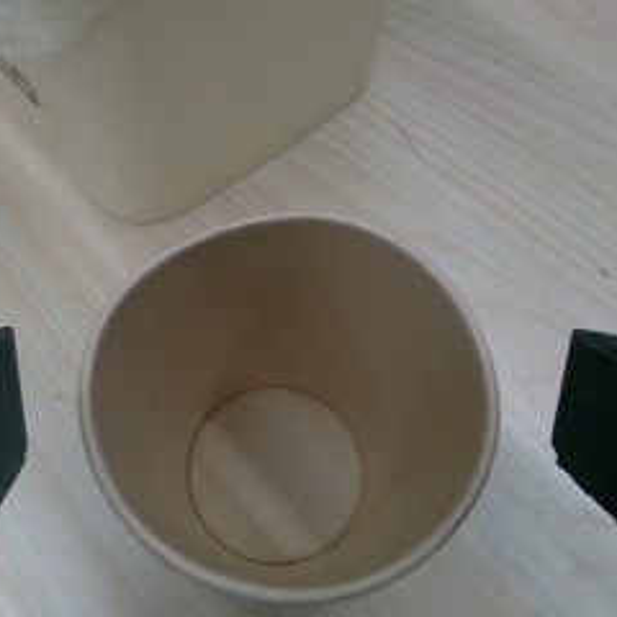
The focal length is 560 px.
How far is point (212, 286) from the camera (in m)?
0.128
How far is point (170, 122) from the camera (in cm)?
17.7
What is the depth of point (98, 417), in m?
0.102
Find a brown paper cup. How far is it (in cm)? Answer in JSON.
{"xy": [291, 392], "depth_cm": 18.1}
